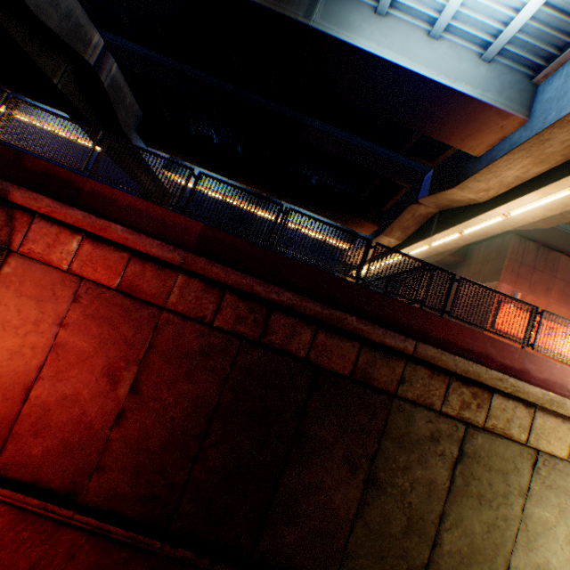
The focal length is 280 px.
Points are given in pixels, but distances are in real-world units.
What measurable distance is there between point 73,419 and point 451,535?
935 centimetres

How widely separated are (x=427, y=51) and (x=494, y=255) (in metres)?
13.3

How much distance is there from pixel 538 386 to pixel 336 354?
5622 mm

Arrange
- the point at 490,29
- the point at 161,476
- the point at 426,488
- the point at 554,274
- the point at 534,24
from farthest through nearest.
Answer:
the point at 554,274 > the point at 490,29 > the point at 534,24 > the point at 426,488 > the point at 161,476

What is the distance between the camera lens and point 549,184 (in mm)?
8852

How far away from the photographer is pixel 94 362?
6.61 m

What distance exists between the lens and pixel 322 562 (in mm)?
6609

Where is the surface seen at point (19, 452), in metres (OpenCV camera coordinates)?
(-5.87, 3.71, 6.29)

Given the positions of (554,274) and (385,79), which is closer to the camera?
(385,79)

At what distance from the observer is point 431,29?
27.7 ft

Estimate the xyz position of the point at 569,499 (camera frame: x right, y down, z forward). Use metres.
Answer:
(7.22, 5.43, 7.23)

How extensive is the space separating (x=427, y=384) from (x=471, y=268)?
49.9 feet

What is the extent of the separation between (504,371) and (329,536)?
6.06m

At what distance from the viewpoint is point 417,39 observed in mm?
8648

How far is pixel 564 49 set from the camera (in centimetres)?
802

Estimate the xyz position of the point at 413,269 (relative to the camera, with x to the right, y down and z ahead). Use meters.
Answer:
(3.47, -0.42, 7.70)

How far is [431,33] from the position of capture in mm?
8531

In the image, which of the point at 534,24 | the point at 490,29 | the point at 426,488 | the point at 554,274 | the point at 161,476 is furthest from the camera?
the point at 554,274

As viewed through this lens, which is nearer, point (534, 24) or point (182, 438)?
point (182, 438)

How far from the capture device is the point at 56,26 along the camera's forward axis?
11812 mm

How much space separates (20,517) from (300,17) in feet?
46.4

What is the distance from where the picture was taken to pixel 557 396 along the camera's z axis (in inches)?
285

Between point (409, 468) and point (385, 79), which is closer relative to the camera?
point (409, 468)
